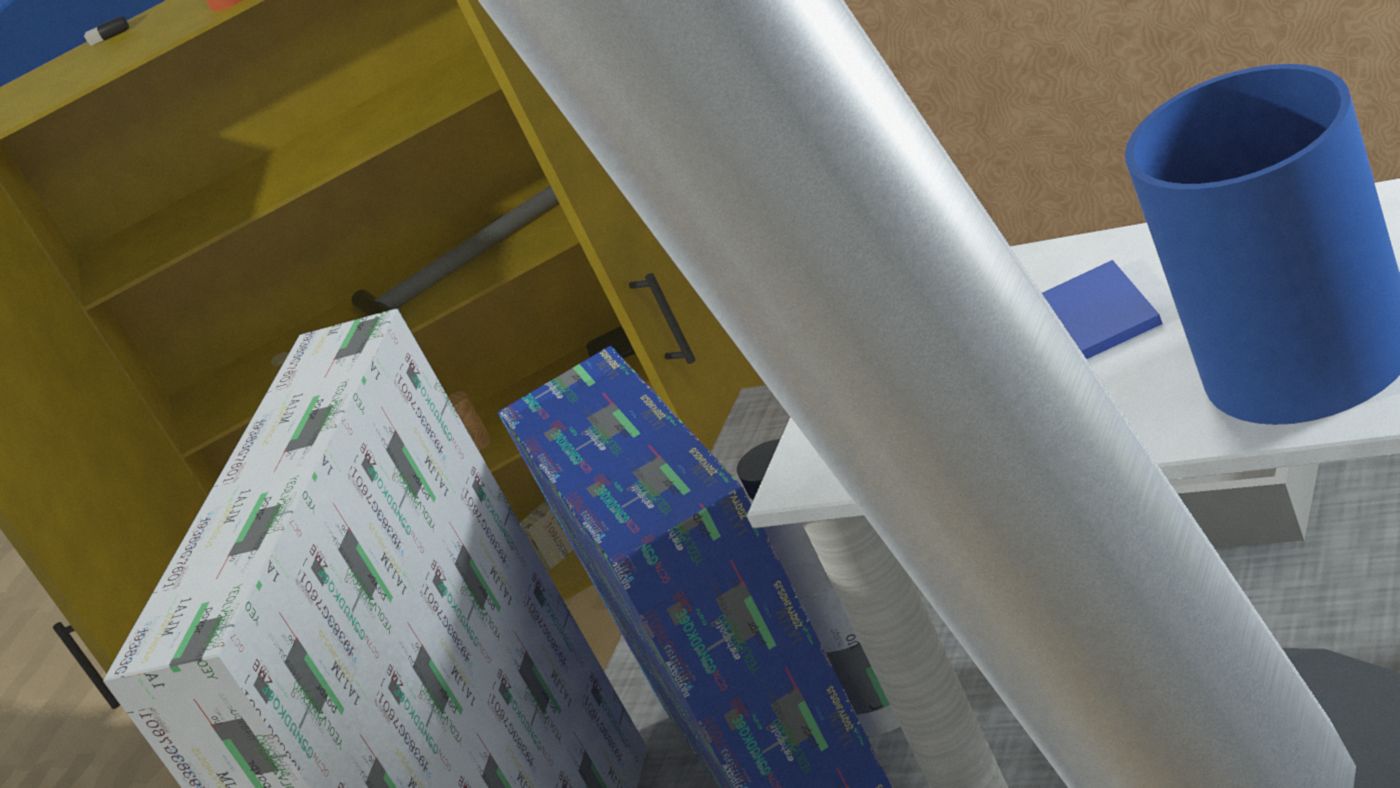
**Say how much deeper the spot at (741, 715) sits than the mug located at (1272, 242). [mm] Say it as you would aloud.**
two hundred forty-three millimetres

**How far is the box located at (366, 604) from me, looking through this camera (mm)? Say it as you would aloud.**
eight hundred eighty-four millimetres

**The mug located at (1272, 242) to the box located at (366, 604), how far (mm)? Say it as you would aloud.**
four hundred millimetres

